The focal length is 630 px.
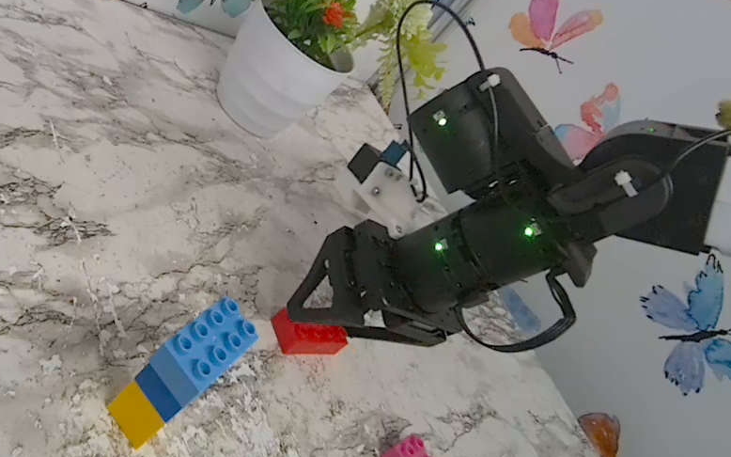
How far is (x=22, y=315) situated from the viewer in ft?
1.233

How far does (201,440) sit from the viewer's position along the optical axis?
430 millimetres

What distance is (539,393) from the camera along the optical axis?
80.6 cm

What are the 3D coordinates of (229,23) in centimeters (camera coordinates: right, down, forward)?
(-18.6, -26.5, 84.3)

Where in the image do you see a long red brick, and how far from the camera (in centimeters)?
[307, 333], 53.2 centimeters

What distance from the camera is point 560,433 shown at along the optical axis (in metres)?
0.782

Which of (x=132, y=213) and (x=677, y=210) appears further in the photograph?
(x=132, y=213)

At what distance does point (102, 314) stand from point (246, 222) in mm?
202

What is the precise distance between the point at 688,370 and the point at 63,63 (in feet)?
2.460

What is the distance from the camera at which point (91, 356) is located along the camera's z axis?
398 millimetres

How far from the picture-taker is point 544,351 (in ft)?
3.137

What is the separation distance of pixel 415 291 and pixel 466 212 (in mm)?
63

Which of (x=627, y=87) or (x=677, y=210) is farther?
(x=627, y=87)

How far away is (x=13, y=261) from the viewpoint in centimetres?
39.0

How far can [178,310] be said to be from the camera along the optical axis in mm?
478

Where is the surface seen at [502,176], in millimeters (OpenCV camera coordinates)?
(77, -32, 436)

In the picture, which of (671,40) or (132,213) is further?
(671,40)

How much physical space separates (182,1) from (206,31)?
0.173ft
